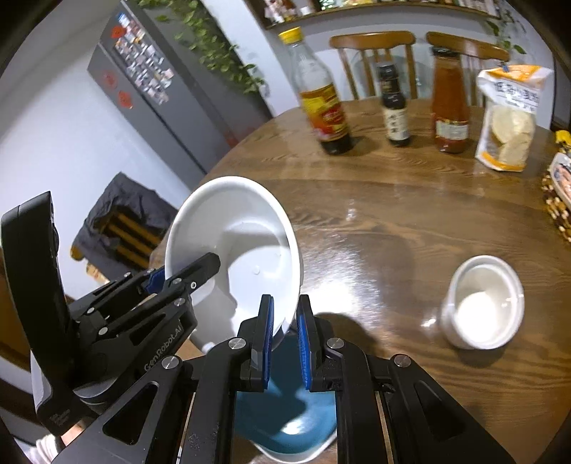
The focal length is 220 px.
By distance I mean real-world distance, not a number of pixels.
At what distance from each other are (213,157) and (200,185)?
0.905m

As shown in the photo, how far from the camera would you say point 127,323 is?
89mm

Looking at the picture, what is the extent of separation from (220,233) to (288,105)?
4.528 ft

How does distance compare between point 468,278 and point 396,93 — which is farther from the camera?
point 396,93

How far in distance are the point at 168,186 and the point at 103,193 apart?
3.546 ft

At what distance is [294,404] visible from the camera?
186 millimetres

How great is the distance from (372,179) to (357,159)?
60 millimetres

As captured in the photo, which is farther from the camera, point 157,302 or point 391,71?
point 391,71

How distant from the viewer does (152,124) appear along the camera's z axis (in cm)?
115.5

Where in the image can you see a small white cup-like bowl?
(482, 303)

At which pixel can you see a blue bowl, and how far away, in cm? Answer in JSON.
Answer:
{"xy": [286, 421], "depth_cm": 17.9}

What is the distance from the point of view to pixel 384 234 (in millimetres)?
258

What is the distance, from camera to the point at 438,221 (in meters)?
0.232

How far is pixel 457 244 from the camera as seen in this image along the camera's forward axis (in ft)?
0.678

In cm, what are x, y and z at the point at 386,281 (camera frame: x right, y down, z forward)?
(11.7, 4.2, 22.8)

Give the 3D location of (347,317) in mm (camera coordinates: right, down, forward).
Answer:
(70, 81, 224)

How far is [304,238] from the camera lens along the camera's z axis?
306 millimetres

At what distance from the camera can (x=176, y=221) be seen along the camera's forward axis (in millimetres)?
145

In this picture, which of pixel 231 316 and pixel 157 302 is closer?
pixel 157 302
